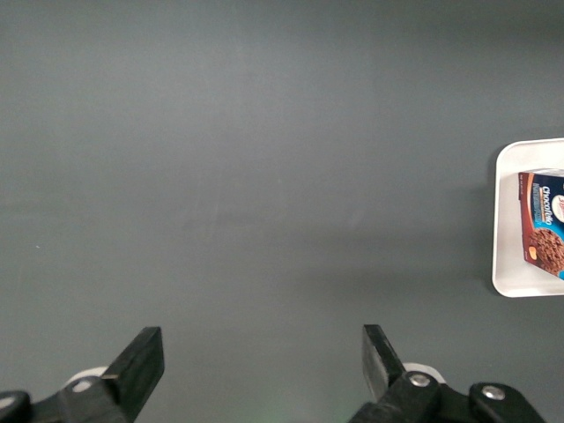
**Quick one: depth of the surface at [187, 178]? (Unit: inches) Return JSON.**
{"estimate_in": 23.0}

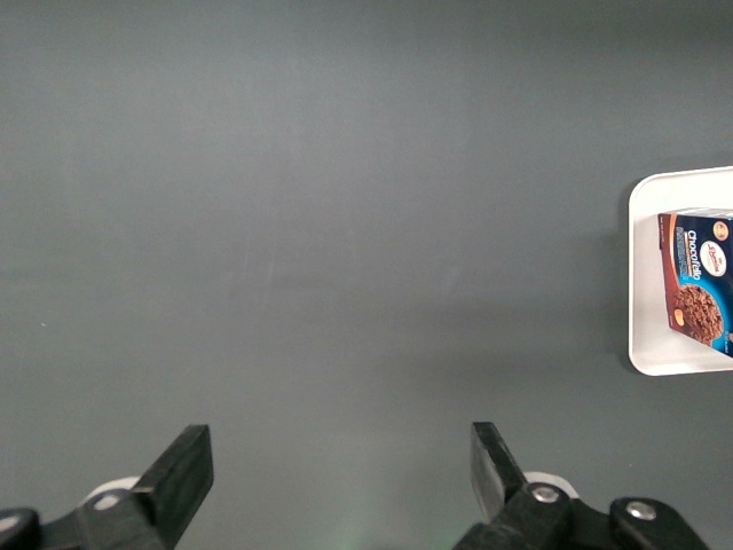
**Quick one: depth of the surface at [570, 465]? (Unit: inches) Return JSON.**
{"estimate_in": 24.8}

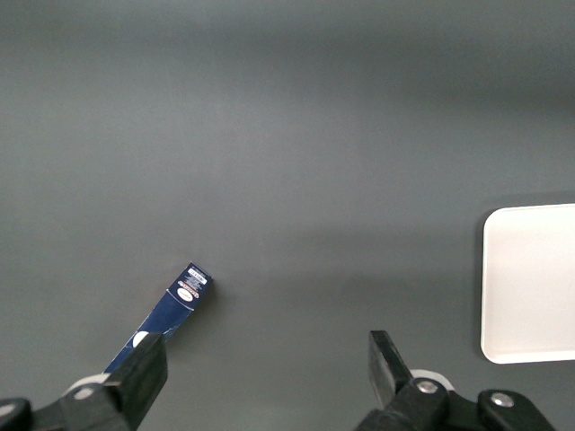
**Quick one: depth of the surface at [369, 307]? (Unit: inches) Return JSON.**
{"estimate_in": 22.6}

